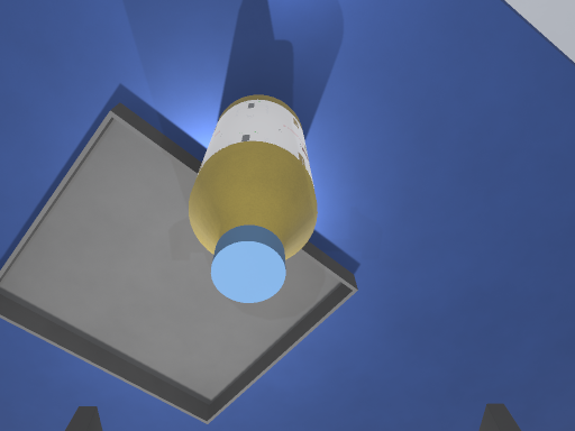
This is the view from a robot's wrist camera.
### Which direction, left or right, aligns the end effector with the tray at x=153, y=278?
left

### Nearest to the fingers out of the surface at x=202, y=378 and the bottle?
the bottle

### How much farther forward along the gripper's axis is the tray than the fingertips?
about 238 mm

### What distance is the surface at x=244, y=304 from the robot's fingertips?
about 279 mm

